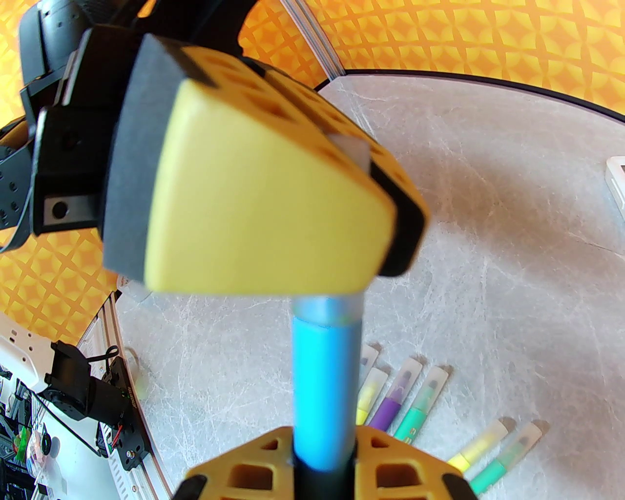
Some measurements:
Prompt: Can you tell how much farther the camera is from the spot at (204, 315) than from the spot at (258, 283)?
Response: 355 mm

